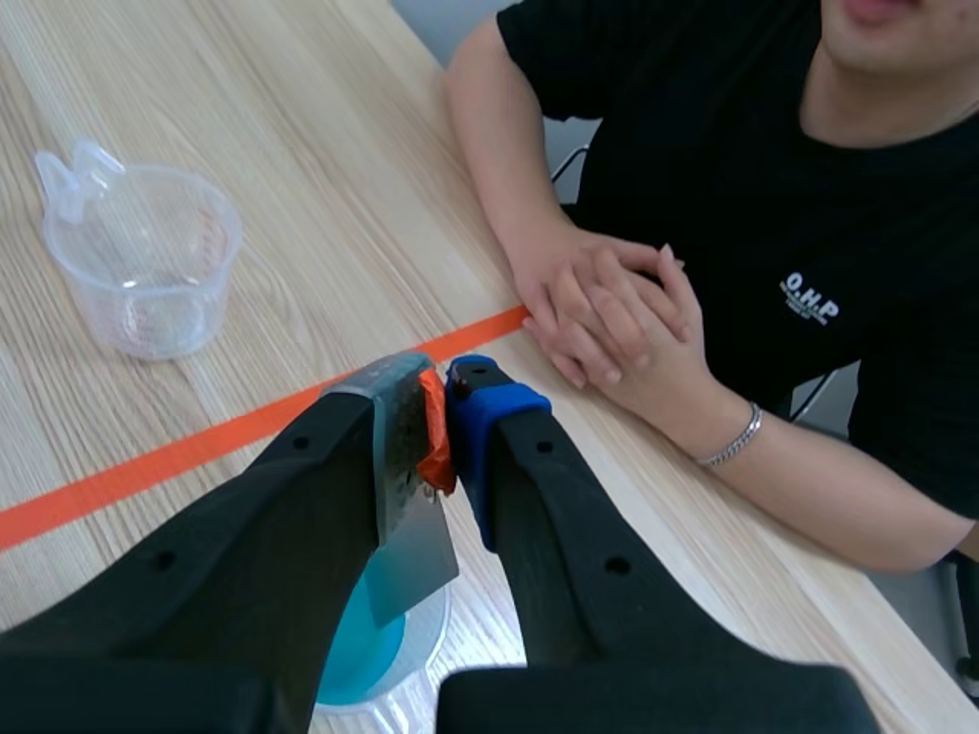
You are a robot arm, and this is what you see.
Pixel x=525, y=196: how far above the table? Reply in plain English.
Relative to the table, the height of pixel x=525, y=196 is 4.3cm.
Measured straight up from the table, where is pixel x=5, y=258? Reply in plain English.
Pixel x=5, y=258 is 0.0cm above the table.
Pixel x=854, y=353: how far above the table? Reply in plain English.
Relative to the table, the height of pixel x=854, y=353 is 7.3cm.
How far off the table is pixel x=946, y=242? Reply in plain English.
Relative to the table, the height of pixel x=946, y=242 is 19.6cm.
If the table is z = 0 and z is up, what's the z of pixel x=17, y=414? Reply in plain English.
Relative to the table, the height of pixel x=17, y=414 is 0.0cm.
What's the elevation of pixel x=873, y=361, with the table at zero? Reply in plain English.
Relative to the table, the height of pixel x=873, y=361 is 8.9cm.
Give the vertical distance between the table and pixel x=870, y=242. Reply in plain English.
Pixel x=870, y=242 is 16.3cm above the table.
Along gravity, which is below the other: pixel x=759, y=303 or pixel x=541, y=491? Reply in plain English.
Of pixel x=759, y=303 and pixel x=541, y=491, pixel x=759, y=303 is lower.
